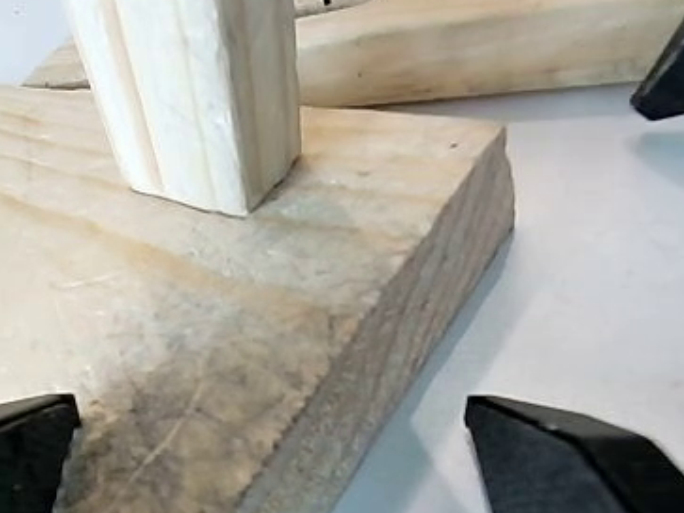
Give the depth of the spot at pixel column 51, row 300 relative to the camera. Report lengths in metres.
Around 0.118 m.

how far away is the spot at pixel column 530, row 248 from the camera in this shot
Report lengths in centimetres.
14.2 cm from the camera.

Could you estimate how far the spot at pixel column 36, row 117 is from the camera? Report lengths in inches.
7.4 in from the camera.

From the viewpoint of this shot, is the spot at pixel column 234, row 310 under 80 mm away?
no

